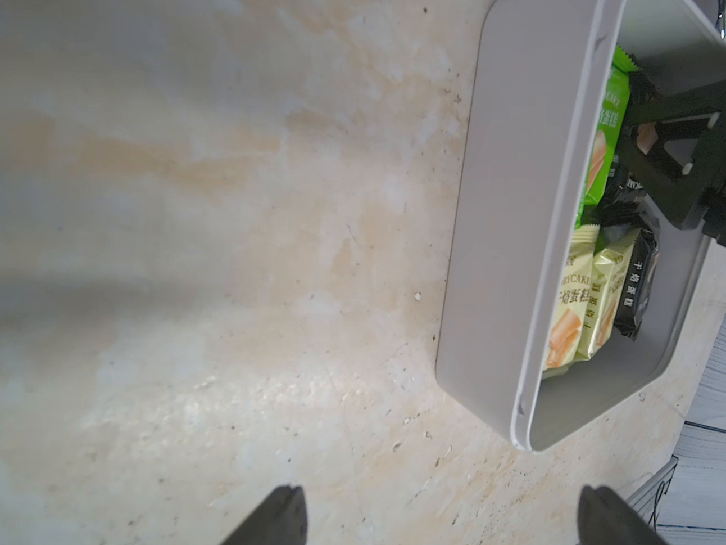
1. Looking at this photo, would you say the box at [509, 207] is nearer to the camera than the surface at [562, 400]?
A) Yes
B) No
A)
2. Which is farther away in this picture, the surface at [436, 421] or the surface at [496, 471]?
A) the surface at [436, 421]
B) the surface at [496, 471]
B)
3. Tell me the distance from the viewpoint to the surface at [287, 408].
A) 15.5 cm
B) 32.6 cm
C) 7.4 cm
A)
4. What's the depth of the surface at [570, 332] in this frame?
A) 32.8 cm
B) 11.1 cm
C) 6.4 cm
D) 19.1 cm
D)
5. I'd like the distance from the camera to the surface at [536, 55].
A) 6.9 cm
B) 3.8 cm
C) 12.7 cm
C)
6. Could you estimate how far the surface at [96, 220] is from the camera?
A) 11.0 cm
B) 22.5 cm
A)
